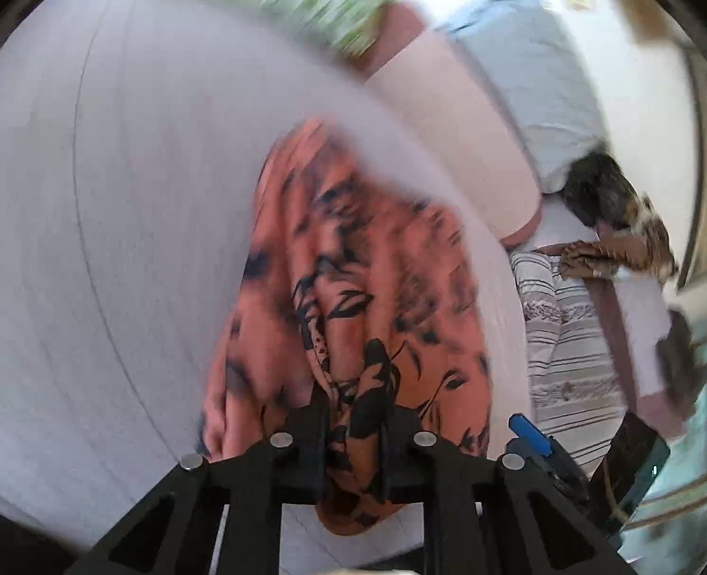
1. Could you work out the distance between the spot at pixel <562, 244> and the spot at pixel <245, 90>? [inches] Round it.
39 in
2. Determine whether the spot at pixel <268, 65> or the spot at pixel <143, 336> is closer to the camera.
the spot at pixel <143, 336>
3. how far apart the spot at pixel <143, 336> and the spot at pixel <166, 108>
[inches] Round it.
7 in
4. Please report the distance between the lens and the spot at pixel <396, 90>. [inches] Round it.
21 in
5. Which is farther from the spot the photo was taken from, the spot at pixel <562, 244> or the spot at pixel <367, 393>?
the spot at pixel <562, 244>
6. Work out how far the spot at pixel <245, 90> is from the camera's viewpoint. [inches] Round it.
9 in
